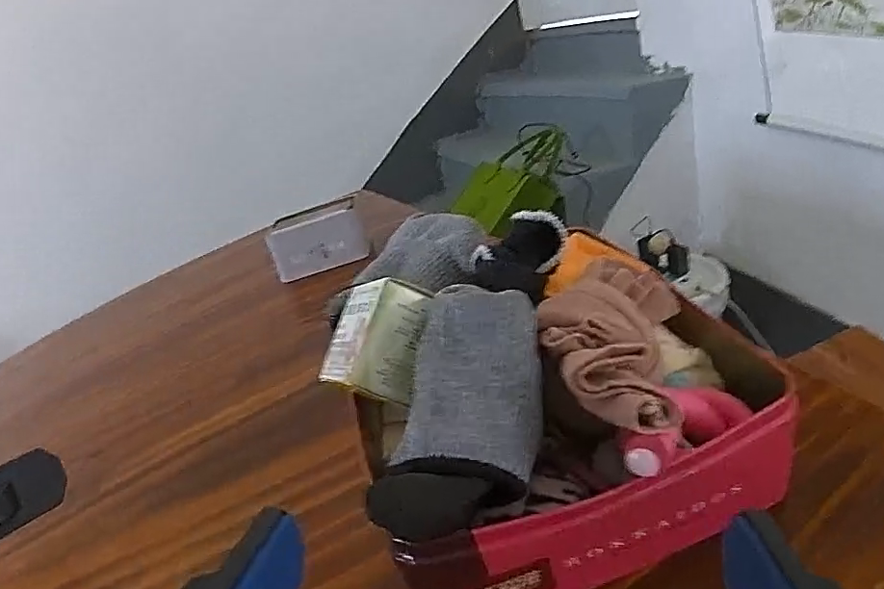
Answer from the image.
The breadth of the grey sock at <466, 451> is about 2.0 in.
The green bag at <499, 191> and the grey sock at <466, 451> sit about 49.4 in from each other.
Of the grey sock at <466, 451> and the green bag at <499, 191>, the more remote from the camera is the green bag.
